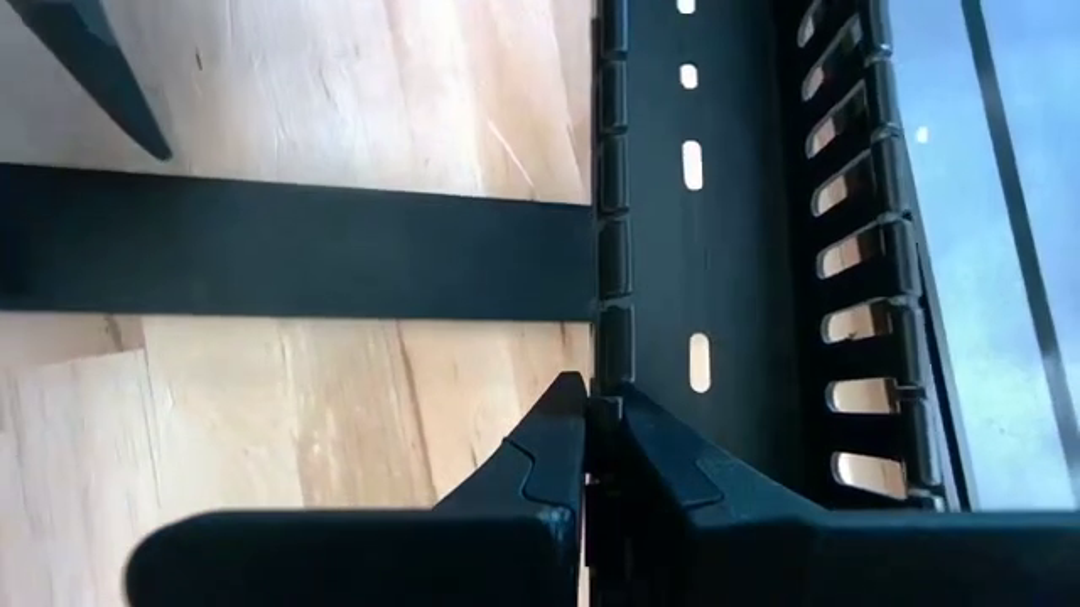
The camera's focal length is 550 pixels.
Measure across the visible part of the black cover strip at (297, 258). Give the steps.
Real span ≈ 5.2 cm
Opposite edges: (296, 315), (299, 185)
Span in pixels = sqrt((299 - 296)^2 + (315 - 185)^2) = 130 px
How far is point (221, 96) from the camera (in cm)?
21.4
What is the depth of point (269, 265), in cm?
21.1
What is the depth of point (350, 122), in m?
0.226
